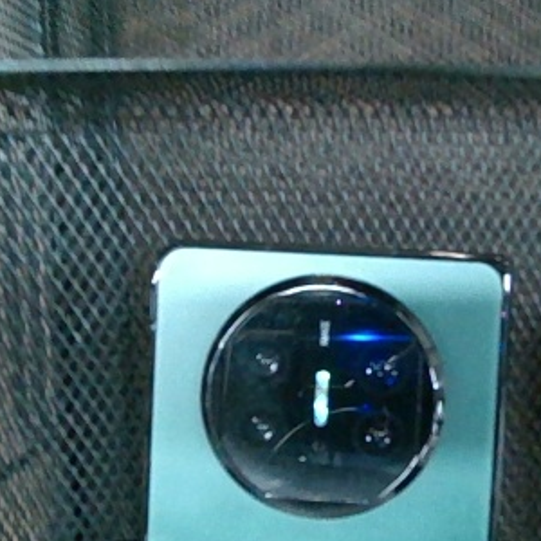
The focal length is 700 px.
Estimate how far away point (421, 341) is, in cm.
13.1
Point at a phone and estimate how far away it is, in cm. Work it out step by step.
Position in the image: (325, 385)
Opposite edges: (151, 495), (493, 506)
Size in pixels = √((493 - 151)² + (506 - 495)²) = 342 px
Real size ≈ 6.6 cm
Depth = focal length · real size / size in pixels = 700 · 6.6 / 342 = 13.5 cm
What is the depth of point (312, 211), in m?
0.264
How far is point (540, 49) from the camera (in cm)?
27.5
